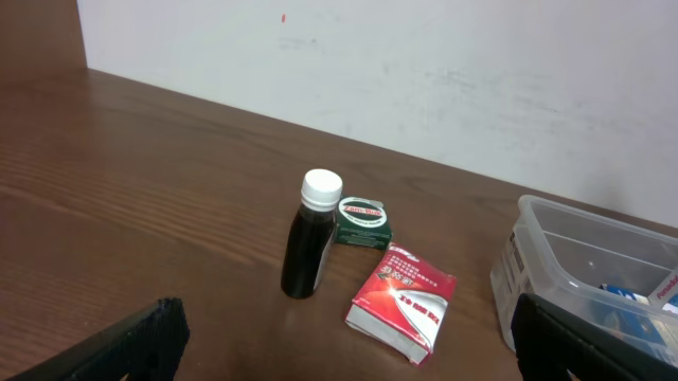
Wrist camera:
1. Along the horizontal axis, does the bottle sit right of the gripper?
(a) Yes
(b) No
b
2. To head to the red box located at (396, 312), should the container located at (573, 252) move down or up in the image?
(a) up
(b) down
b
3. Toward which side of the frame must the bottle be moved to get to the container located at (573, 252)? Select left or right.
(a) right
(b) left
a
